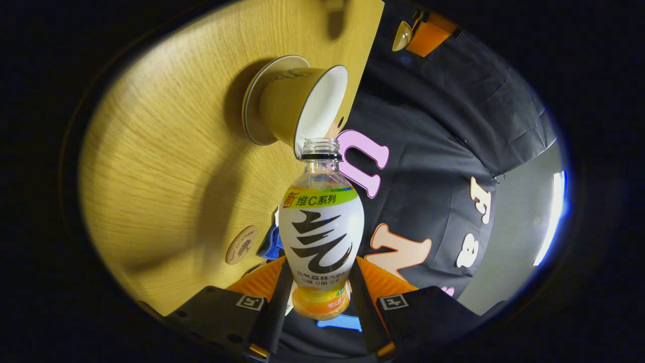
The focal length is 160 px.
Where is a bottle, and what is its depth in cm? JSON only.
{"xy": [321, 217], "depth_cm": 8.9}
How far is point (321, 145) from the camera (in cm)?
10.5
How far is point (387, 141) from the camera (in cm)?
79.7
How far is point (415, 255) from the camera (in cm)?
61.1
